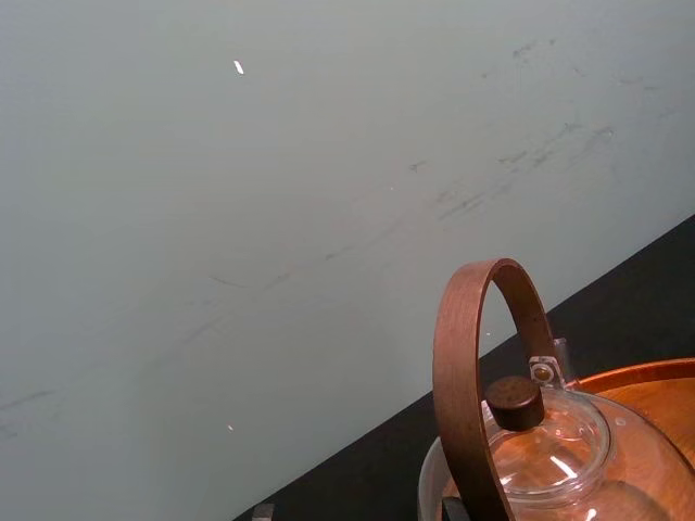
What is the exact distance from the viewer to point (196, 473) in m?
0.429

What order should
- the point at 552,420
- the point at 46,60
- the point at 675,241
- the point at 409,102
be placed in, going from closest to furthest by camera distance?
the point at 552,420, the point at 46,60, the point at 409,102, the point at 675,241

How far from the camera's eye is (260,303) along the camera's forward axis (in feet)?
1.344

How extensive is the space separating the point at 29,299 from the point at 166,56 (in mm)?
230

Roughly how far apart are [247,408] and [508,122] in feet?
1.314

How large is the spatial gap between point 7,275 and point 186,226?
0.145 metres

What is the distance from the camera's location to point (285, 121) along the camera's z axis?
381mm

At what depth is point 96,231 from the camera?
14.09 inches

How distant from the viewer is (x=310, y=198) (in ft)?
1.324

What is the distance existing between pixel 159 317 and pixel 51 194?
132 millimetres

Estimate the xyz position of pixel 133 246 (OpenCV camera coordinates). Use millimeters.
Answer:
(-188, -12, 369)

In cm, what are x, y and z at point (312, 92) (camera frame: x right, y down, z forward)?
(-3.5, -15.0, 38.2)

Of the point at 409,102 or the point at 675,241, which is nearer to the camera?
the point at 409,102

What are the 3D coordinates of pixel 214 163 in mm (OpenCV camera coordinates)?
(-118, -84, 372)

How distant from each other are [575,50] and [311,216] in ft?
1.110

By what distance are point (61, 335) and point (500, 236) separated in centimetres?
43.8

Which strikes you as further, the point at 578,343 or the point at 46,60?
the point at 578,343

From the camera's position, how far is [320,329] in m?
0.434

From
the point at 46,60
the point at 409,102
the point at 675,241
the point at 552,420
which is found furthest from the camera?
the point at 675,241

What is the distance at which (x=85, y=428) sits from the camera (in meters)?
0.389

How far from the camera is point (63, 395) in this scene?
14.86 inches

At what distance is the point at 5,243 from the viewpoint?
343 millimetres
